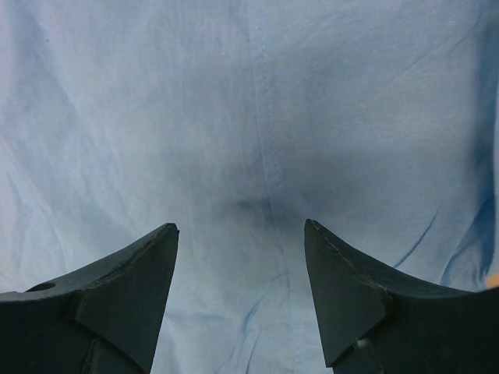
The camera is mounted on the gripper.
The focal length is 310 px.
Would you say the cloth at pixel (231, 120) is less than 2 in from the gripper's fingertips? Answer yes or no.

no

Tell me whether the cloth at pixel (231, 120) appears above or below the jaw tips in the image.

above

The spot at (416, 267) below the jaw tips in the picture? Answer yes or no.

yes

